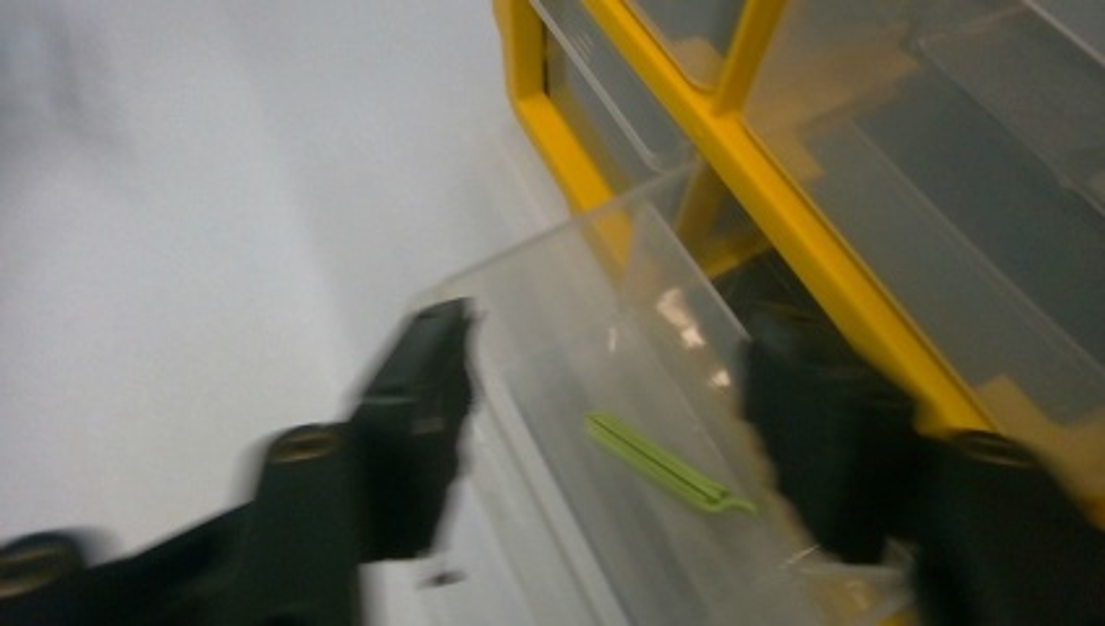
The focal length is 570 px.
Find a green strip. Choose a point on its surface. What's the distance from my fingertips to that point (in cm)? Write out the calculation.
Where the fingertips would meet: pixel (596, 345), depth ≈ 11.2 cm
Green strip: pixel (655, 462), depth ≈ 20.2 cm
Forward = object depth − fingertip depth = 20.2 − 11.2 = 9.0 cm
Right of the fingertips ≈ 2.8 cm
Down from the fingertips ≈ 4.7 cm
Total distance = √(forward² + right² + down²) = √(9.0² + 2.8² + 4.7²) = 10.5 cm
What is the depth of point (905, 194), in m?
0.115
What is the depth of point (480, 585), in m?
0.214
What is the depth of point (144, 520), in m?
0.225
